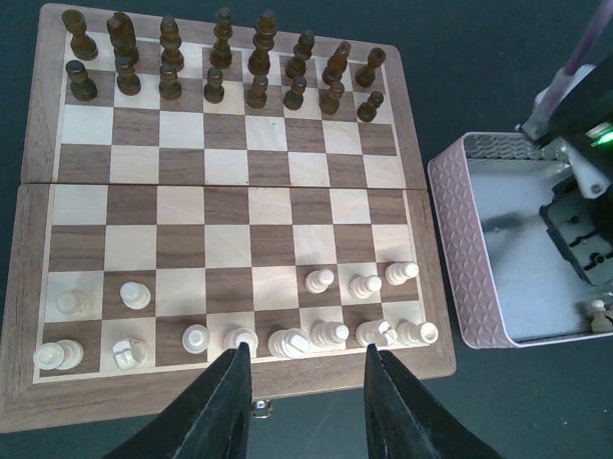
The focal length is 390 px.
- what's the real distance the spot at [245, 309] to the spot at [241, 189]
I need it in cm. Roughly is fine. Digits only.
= 8
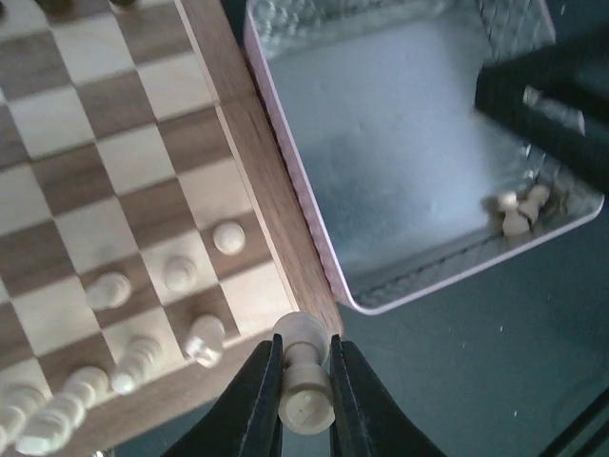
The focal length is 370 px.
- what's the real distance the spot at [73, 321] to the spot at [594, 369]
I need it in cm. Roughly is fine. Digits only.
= 35
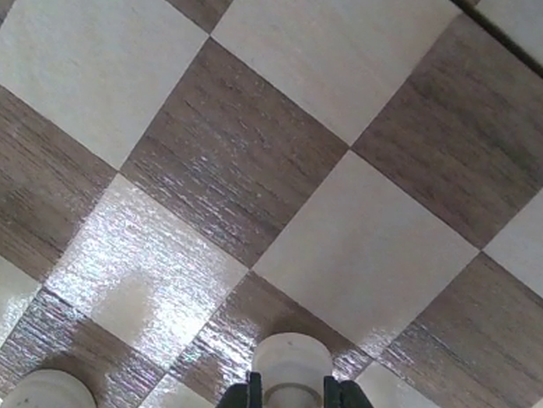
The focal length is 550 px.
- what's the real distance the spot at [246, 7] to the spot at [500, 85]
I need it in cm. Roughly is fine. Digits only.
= 4
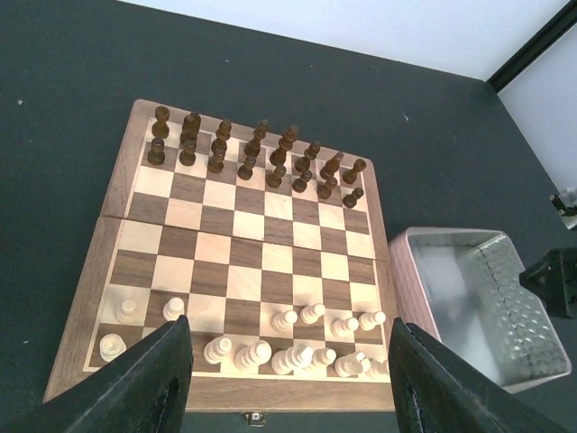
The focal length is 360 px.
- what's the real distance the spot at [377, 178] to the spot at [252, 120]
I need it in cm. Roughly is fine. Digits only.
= 18
